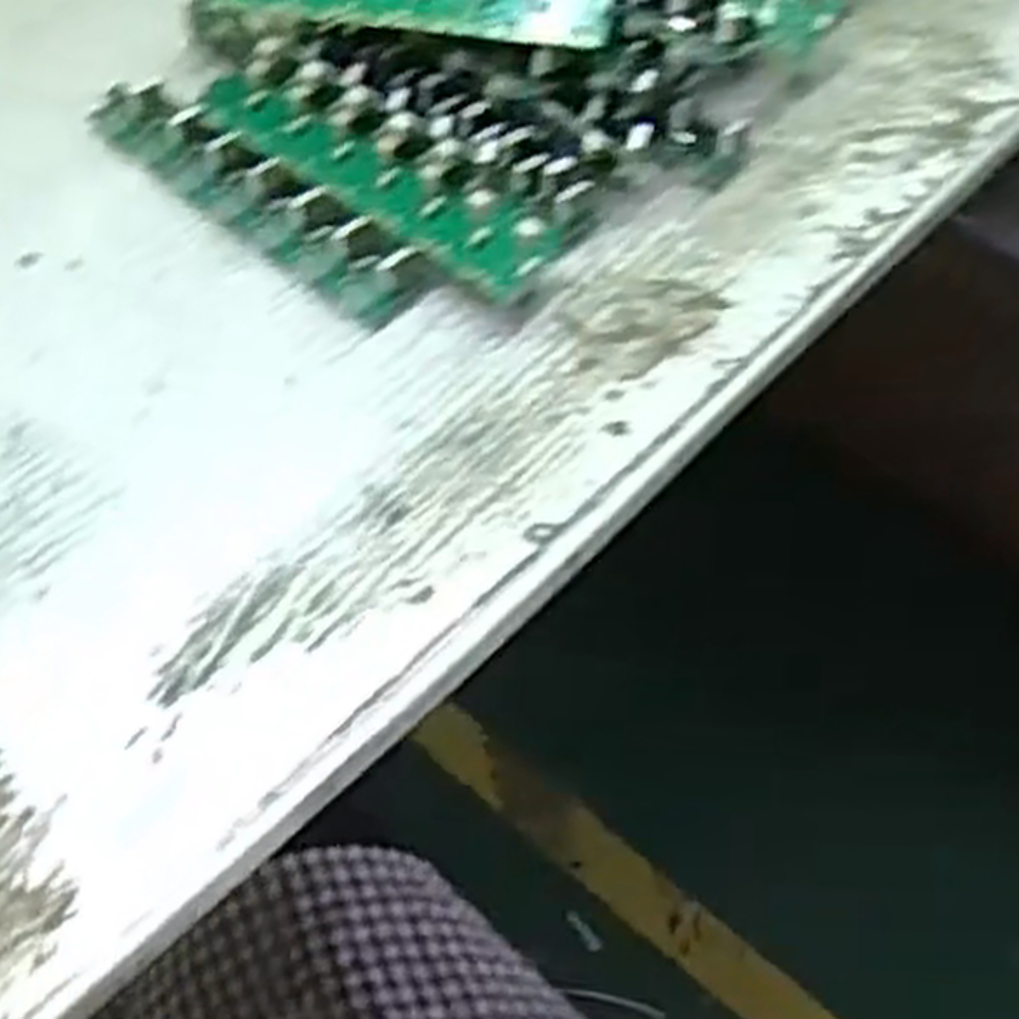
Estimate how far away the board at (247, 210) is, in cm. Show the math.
Edge pixels: (105, 93), (409, 303)
True size ≈ 12.4 cm
Size in the image = √((409 − 105)² + (303 − 93)²) = 369 px
Focal length ≈ 1390 px
Distance = focal length × true size / size in the image = 1390 × 12.4 / 369 = 46.7 cm
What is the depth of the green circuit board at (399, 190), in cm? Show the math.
Edge pixels: (205, 102), (540, 269)
True size ≈ 12.6 cm
Size in the image = √((540 − 205)² + (269 − 102)²) = 374 px
Distance = focal length × true size / size in the image = 1390 × 12.6 / 374 = 46.8 cm
